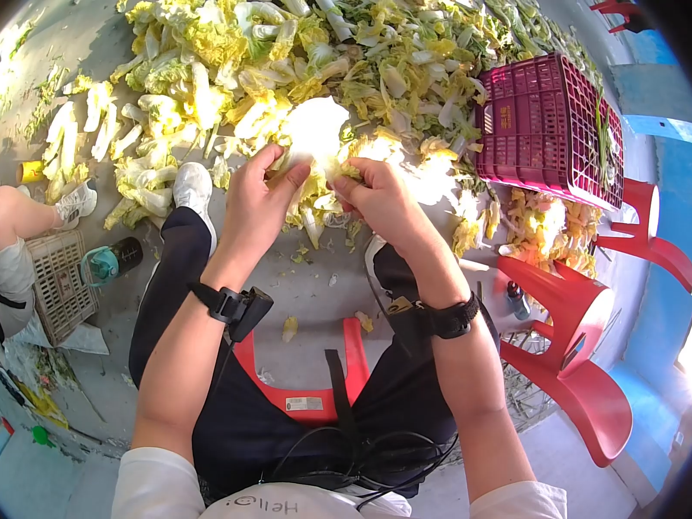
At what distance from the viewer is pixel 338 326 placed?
2.977 ft

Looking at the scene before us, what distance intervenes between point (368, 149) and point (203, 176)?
49.2 centimetres

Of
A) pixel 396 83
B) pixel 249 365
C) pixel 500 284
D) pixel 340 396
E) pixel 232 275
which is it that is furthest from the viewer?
pixel 500 284

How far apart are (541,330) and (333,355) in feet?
3.905

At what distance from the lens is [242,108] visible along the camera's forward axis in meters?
0.650

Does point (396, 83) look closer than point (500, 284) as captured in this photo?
Yes

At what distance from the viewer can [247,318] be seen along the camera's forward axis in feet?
0.986

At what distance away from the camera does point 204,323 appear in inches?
9.66

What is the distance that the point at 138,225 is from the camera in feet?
2.267

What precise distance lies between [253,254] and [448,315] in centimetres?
21.4

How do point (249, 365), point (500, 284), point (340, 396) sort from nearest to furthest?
point (340, 396) < point (249, 365) < point (500, 284)

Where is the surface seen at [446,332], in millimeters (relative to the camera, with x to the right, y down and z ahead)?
(109, 77, 263)

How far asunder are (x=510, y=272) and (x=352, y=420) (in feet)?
2.850

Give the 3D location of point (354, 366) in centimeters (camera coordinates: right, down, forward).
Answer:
(2.6, 28.0, 65.6)

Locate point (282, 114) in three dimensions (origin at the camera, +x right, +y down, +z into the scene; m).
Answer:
(-0.181, -0.432, 0.685)

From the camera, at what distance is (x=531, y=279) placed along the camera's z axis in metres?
0.818

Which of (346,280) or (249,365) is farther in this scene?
(346,280)

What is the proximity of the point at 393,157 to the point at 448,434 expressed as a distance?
74.0cm

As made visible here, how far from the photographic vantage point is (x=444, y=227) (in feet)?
2.917

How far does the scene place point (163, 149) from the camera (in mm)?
633

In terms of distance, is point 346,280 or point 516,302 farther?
point 516,302

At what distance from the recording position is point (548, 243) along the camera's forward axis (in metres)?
0.911

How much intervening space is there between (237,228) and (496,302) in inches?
43.47
